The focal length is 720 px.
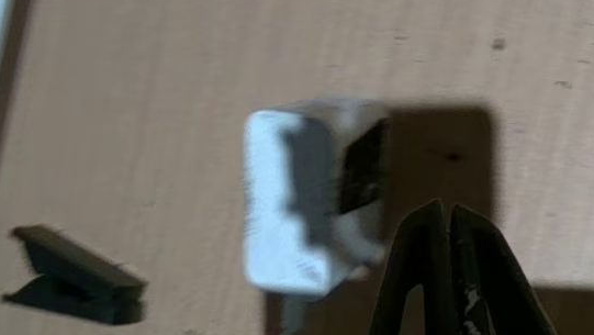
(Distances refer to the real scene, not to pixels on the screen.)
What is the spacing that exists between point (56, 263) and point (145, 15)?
0.107 metres

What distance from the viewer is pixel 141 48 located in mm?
308

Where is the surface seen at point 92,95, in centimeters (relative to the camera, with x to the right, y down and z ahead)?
(-8.3, -2.9, 31.7)

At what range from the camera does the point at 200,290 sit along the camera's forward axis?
0.933 feet

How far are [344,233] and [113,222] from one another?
4.67 inches

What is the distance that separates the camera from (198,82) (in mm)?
294

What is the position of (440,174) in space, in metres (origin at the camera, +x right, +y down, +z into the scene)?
(0.049, 0.002, 0.246)

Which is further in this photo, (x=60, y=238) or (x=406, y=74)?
(x=60, y=238)

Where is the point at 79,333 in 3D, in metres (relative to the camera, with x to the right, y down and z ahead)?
(-0.090, 0.070, 0.309)

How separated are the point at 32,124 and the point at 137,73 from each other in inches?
2.27

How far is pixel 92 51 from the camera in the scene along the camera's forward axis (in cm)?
31.9

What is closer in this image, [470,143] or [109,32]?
[470,143]

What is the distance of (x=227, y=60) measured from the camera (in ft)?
0.948

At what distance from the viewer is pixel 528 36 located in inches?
9.34

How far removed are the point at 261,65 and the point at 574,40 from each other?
0.114 meters

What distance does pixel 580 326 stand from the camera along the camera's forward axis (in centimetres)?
21.9

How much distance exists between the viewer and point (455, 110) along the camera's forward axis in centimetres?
24.6

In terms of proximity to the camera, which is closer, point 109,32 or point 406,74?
point 406,74

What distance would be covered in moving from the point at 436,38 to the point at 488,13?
1.9 centimetres

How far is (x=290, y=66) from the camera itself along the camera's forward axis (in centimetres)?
27.6

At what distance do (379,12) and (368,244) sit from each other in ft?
0.270
